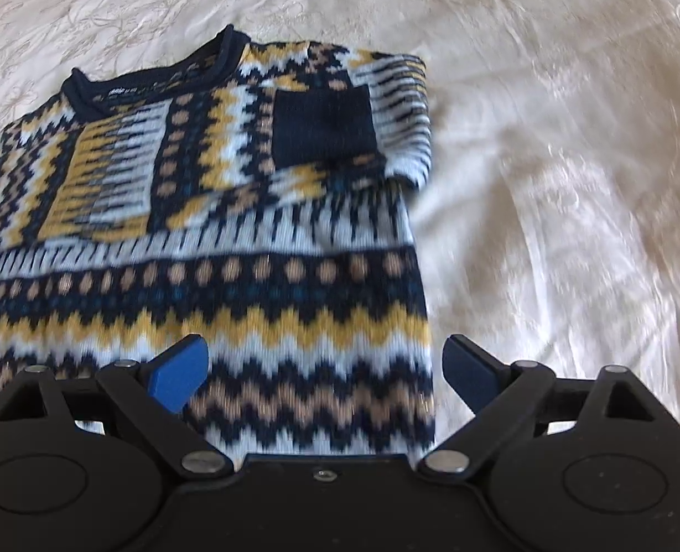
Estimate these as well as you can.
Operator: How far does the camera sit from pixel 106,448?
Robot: 5.5 cm
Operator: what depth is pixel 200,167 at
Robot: 24.3 cm
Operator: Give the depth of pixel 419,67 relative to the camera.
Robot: 27.3 cm
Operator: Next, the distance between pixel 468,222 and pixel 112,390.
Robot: 19.5 cm
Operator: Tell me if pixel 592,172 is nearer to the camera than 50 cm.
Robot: Yep
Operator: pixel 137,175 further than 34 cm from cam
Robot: Nope
